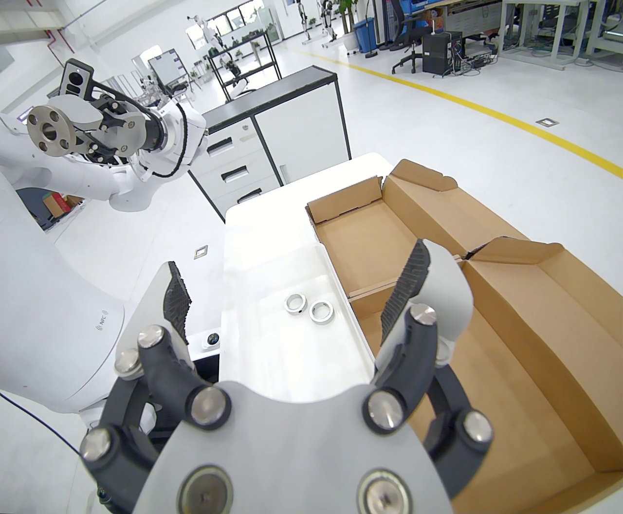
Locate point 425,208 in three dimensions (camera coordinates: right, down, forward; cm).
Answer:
(27.3, -8.5, 50.4)

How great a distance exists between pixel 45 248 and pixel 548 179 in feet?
7.34

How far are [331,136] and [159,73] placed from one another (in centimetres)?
615.1

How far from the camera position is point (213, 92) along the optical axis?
4797 millimetres

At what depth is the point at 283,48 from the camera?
5.46 metres

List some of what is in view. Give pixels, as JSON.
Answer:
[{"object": "cardboard box", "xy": [559, 312]}]

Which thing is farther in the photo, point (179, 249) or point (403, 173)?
point (179, 249)

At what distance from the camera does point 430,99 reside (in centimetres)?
250.7

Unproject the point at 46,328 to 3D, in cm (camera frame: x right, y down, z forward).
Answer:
(-38.4, 12.4, 33.7)

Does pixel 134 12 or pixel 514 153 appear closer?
pixel 514 153

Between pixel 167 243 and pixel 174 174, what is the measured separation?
2.04 metres

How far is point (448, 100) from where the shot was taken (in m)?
2.37

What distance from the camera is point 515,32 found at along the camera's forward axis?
276.5 cm

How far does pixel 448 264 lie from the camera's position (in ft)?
0.28

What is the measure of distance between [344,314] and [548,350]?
299 mm

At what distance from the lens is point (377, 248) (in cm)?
54.2

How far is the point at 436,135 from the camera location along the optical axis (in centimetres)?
202.7

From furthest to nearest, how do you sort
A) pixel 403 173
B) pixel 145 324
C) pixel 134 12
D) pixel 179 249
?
pixel 134 12
pixel 179 249
pixel 403 173
pixel 145 324
